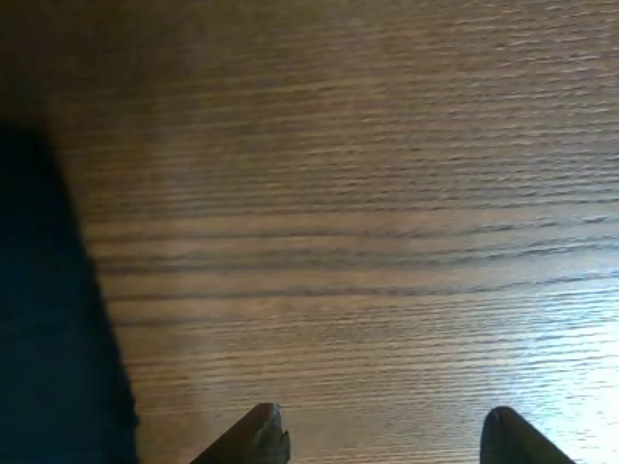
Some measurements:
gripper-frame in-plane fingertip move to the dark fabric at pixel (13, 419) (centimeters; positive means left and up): (13.5, -6.3)
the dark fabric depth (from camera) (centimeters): 18.3
